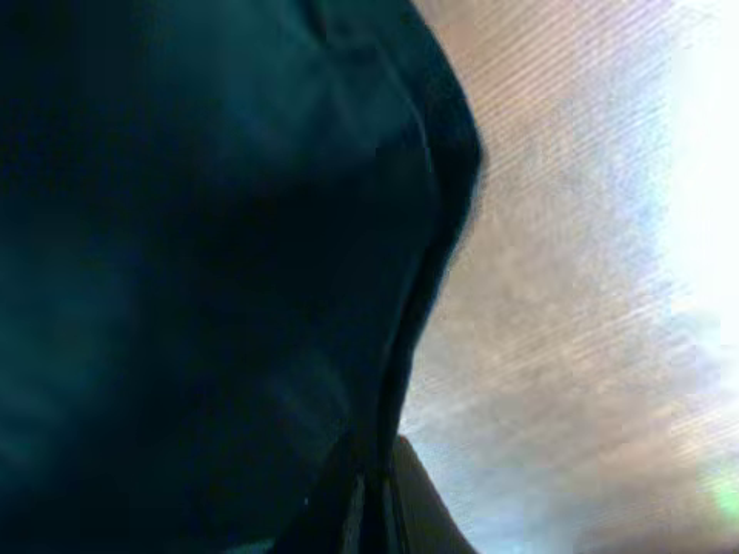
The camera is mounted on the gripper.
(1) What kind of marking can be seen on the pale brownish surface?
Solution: It has fine, slanting lines or streaks.
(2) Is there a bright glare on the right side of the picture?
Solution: Yes, there is a bright white glare on the right side.
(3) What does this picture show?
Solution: A blurry close-up shows dark, teal-tinted material that looks like cloth lying on a paler, brownish surface, with dark gripper tips at the bottom edge.
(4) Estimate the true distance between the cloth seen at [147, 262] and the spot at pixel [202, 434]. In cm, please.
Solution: 9.0 cm
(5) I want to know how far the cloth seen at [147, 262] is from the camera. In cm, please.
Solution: 20.2 cm
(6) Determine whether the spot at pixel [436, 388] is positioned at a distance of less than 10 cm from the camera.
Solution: No
